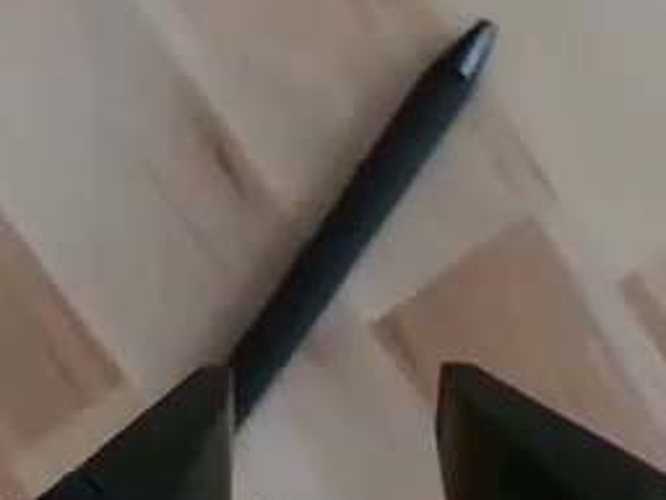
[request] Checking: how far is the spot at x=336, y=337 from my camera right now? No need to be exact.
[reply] 7 inches
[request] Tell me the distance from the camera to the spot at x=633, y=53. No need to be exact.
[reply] 7 inches
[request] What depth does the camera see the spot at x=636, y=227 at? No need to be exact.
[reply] 7 inches
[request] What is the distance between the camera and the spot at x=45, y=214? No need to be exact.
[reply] 6 inches
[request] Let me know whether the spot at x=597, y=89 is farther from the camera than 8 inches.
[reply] no
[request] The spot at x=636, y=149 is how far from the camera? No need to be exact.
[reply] 7 inches
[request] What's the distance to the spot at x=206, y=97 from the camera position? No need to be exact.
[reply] 6 inches
